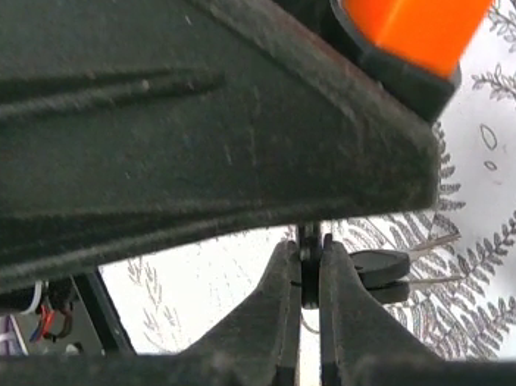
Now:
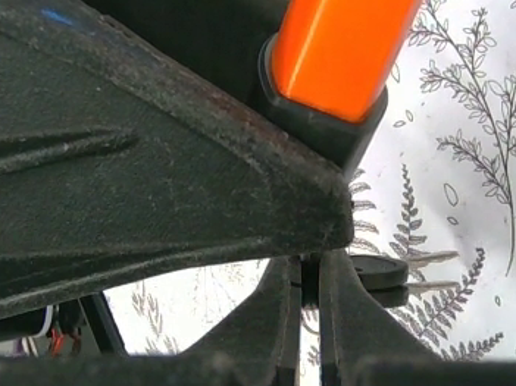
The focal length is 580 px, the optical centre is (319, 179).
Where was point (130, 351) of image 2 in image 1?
[126, 328]
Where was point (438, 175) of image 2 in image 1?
[474, 116]
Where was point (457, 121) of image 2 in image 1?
[496, 55]
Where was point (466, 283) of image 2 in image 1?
[507, 234]
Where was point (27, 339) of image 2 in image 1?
[14, 317]
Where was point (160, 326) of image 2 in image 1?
[160, 297]
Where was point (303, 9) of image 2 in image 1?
moved
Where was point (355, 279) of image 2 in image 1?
on the gripper
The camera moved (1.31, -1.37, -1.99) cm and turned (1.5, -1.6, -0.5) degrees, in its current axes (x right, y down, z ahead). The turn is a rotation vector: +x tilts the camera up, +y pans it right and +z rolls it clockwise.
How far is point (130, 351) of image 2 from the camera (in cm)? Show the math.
Same point in image 1: (126, 328)
Lens distortion: small
With the camera's turn undone = (126, 328) rotated by (-1.5, 1.6, 0.5) degrees = (141, 341)
Shift in x = 141 - 130 = 11 px
Pixels from centre = 141 - 319 = -178 px
Depth = (focal length × move right - pixels from centre × move ahead) / shift = (580 × 1.31 - (-178) × (-1.99)) / 11 = (759.8 - 354.22) / 11 = 405.58 / 11 = 36.9 cm
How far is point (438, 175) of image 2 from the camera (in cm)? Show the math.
Same point in image 1: (474, 116)
Lens distortion: small
With the camera's turn undone = (474, 116) rotated by (-1.5, 1.6, 0.5) degrees = (492, 132)
Shift in x = 492 - 438 = 54 px
Pixels from centre = 492 - 319 = 173 px
Depth = (focal length × move right - pixels from centre × move ahead) / shift = (580 × 1.31 - 173 × (-1.99)) / 54 = (759.8 - (-344.27)) / 54 = 1104.07 / 54 = 20.4 cm
